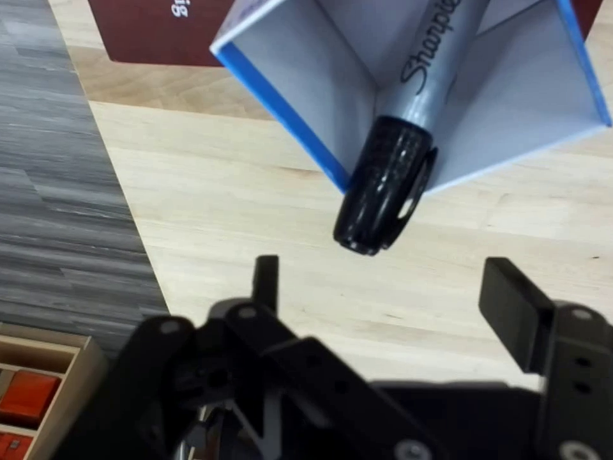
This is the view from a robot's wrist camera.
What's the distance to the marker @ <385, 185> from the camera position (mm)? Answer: 177 mm
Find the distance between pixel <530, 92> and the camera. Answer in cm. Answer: 17.4 cm
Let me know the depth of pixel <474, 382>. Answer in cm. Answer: 57.5 cm
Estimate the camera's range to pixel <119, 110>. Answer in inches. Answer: 13.5 in
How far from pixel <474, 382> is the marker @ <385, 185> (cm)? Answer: 47.9 cm
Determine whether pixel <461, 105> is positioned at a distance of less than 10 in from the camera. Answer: yes
